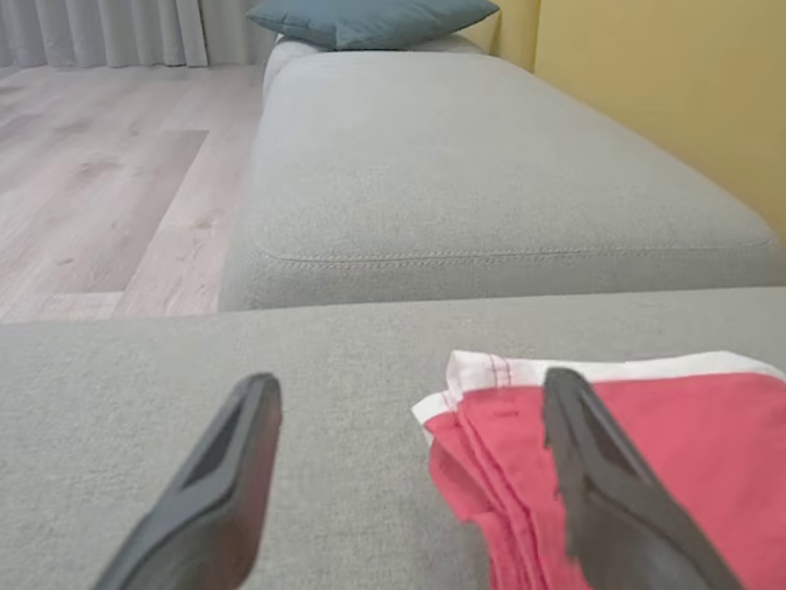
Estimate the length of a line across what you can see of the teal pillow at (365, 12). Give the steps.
Real size ≈ 63.9 cm
Edge pixels: (249, 12), (495, 12)
Apparent size = 495 - 249 = 246 px
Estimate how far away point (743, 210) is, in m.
0.691
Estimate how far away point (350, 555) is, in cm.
24.3
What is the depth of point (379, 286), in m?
0.586
